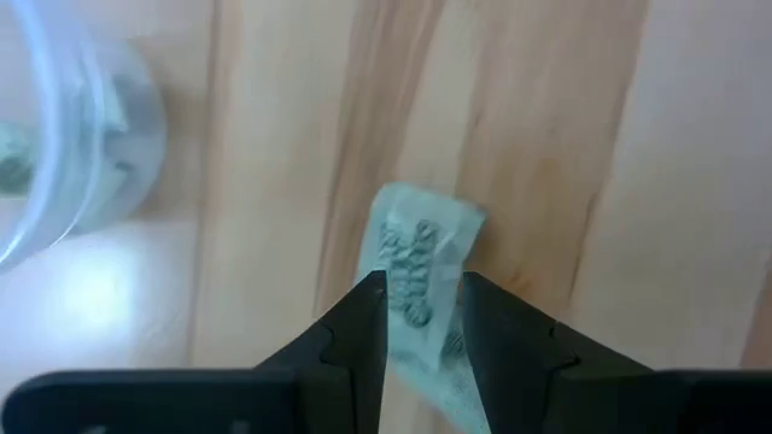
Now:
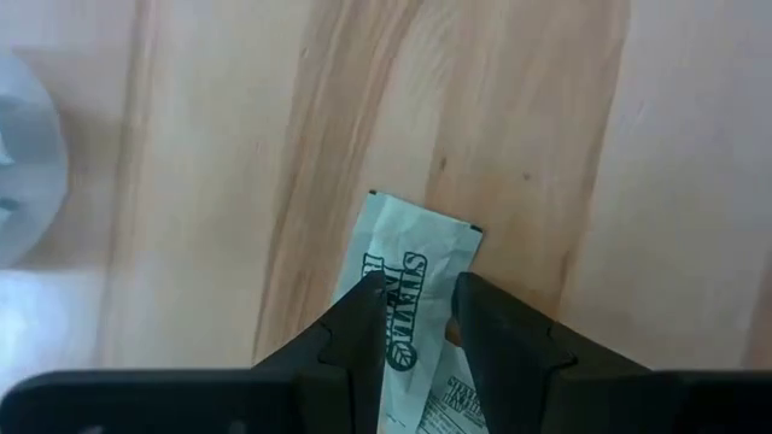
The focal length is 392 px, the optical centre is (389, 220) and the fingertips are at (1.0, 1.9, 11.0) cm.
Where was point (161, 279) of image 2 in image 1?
[242, 225]
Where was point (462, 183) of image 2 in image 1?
[494, 138]
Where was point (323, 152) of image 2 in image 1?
[373, 113]
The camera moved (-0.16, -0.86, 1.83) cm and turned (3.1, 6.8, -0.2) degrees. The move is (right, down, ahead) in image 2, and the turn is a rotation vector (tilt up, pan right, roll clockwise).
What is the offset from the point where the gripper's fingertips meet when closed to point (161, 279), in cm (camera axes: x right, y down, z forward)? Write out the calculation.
Match in image 1: (242, 225)
Lens distortion: small
Without the rotation = (242, 225) rotated by (-3.1, -6.8, 0.2) degrees = (186, 246)
Shift in y = 246 − 279 = -33 px
Pixels from centre = 246 − 220 = 26 px
Depth = (focal length × move down − pixels from centre × move ahead) / shift = (392 × (-0.86) − 26 × 1.83) / (-33) = (-337.12 − 47.58) / (-33) = -384.7 / (-33) = 11.7 cm
Right of the camera = (x − centre x) × depth / focal length = (161 − 389) × 11.7 / 392 = -6.8 cm
Down from the camera = (y − centre y) × depth / focal length = (279 − 220) × 11.7 / 392 = 1.8 cm
From the fingertips = (right, down, depth) − fingertips = (-6.8, 1.8, 11.7) − (1.0, 1.9, 11.0) = (-7.8, -0.1, 0.7) cm
Would closing now pinch that exact spot? no
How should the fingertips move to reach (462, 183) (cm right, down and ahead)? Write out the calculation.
Match in image 1: (494, 138)
Lens distortion: small
Without the rotation = (494, 138) rotated by (-3.1, -6.8, 0.2) degrees = (445, 162)
Shift in y = 162 − 183 = -21 px
Pixels from centre = 162 − 220 = -58 px
Depth = (focal length × move down − pixels from centre × move ahead) / shift = (392 × (-0.86) − (-58) × 1.83) / (-21) = (-337.12 − (-106.14)) / (-21) = -230.98 / (-21) = 11.0 cm
Right of the camera = (x − centre x) × depth / focal length = (462 − 389) × 11.0 / 392 = 2.0 cm
Down from the camera = (y − centre y) × depth / focal length = (183 − 220) × 11.0 / 392 = -1.0 cm
From the fingertips = (right, down, depth) − fingertips = (2.0, -1.0, 11.0) − (1.0, 1.9, 11.0) = (1.0, -2.9, 0.0) cm
Would closing now pinch that exact spot? no
